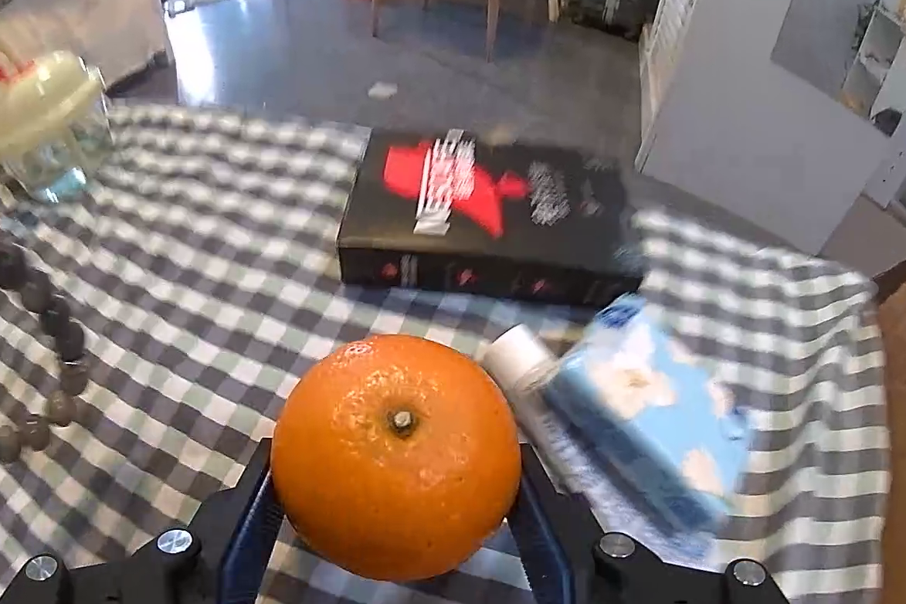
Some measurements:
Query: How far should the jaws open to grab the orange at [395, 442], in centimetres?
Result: 5 centimetres
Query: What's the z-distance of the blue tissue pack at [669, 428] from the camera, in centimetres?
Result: 13 centimetres
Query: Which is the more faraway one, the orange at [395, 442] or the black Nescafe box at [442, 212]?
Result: The black Nescafe box
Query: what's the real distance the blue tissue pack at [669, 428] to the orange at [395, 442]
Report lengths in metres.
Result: 0.09 metres
